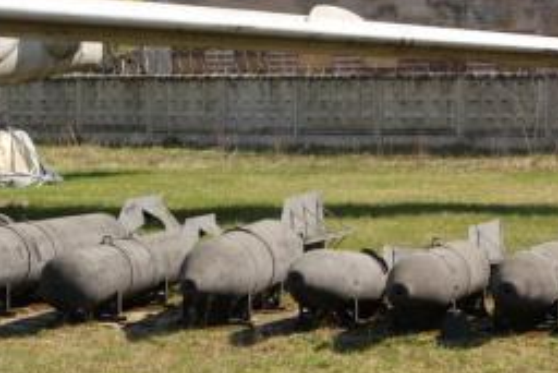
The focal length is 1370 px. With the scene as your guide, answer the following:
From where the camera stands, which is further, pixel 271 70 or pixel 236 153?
pixel 271 70

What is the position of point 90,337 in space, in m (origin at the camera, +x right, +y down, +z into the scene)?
(-1.65, 1.31, 11.86)

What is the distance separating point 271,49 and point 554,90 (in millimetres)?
16784

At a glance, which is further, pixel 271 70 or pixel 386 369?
pixel 271 70

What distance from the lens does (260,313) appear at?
1292 cm

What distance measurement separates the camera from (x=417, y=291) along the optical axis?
11189mm

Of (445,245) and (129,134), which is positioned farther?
(129,134)

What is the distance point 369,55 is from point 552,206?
4.75 m

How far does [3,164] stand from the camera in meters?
27.0

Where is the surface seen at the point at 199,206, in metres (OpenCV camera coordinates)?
(-1.25, 0.31, 21.43)

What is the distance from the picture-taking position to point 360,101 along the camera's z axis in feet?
116

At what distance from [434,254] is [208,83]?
83.8 feet

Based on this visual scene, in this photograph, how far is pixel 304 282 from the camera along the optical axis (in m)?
11.5

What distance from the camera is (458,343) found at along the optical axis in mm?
11274

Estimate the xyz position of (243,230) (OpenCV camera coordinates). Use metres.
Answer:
(-0.34, 0.41, 12.98)

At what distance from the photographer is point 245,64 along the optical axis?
53.4 m

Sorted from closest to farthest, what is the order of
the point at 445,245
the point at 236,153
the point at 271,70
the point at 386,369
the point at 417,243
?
1. the point at 386,369
2. the point at 445,245
3. the point at 417,243
4. the point at 236,153
5. the point at 271,70

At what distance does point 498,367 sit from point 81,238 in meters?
5.02

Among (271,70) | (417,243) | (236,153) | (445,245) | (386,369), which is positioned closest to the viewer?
(386,369)

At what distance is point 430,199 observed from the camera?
22815mm

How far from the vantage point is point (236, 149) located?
3572 centimetres

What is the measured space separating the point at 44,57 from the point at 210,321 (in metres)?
13.6

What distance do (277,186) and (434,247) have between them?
13.4 m
